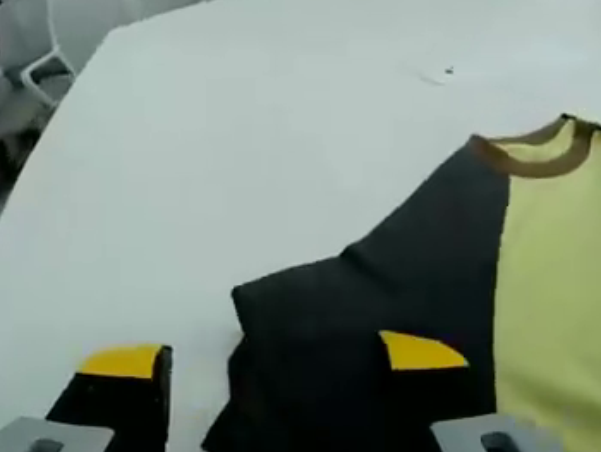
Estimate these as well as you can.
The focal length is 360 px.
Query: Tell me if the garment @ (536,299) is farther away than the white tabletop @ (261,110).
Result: No.
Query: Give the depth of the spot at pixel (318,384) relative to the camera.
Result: Approx. 0.141 m.
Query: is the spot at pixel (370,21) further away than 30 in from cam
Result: No.
